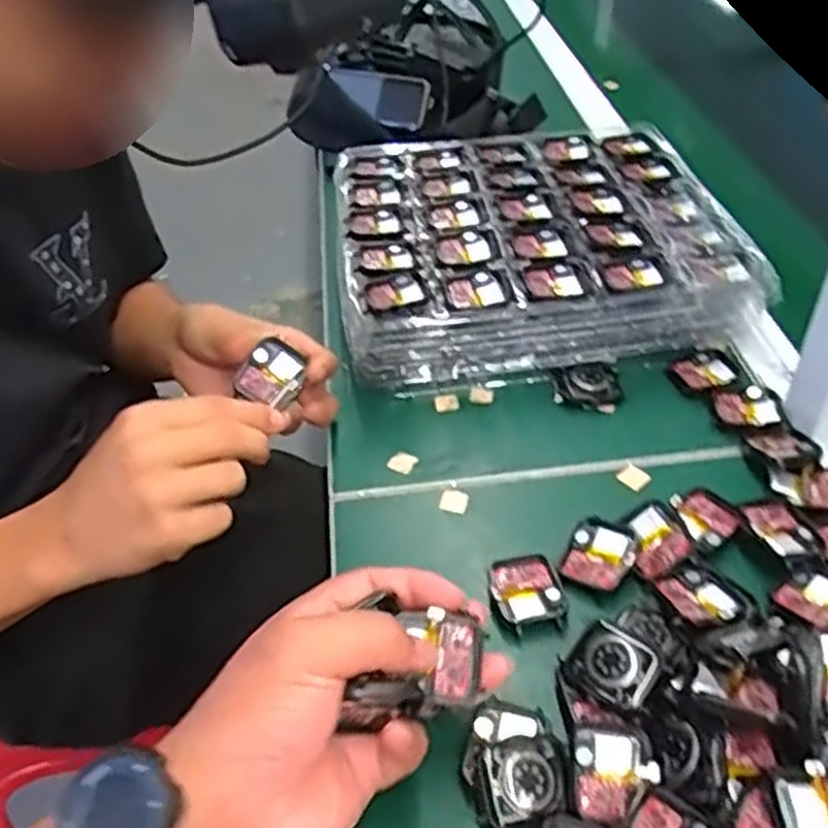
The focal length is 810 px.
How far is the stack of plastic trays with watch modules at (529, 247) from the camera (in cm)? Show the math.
Opposite edges: (339, 303), (775, 269)
Actual size ≈ 35.3 cm
Size in pixels = √((775 − 339)² + (303 − 269)²) = 437 px
Depth = focal length × actual size / size in pixels = 810 × 35.3 / 437 = 65.4 cm
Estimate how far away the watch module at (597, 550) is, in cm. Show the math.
Opposite edges: (614, 524), (586, 588)
Actual size ≈ 3.8 cm
Size in pixels = √((614 − 586)² + (588 − 524)²) = 70 px
Depth = focal length × actual size / size in pixels = 810 × 3.8 / 70 = 44.0 cm
